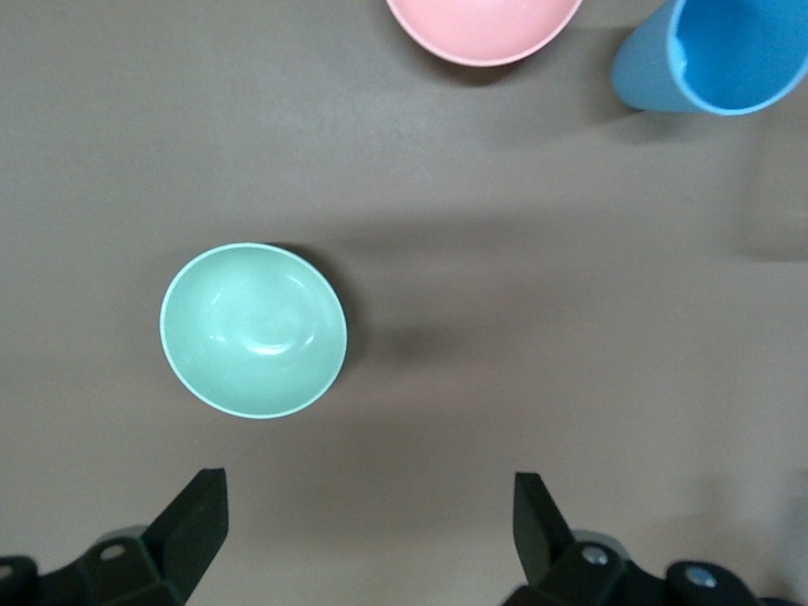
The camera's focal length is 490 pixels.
| width of the green bowl at [254, 331] | 135 mm |
| depth order the green bowl at [254, 331] vs the pink bowl at [470, 32] - farther | the green bowl |
